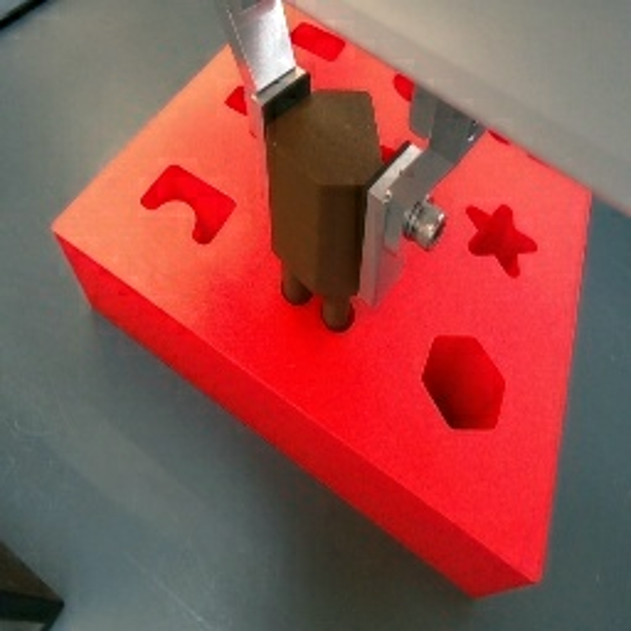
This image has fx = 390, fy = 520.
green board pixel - Green board not found.
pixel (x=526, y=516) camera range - 0.138 m.
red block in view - Yep.
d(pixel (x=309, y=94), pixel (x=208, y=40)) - 0.248 m.
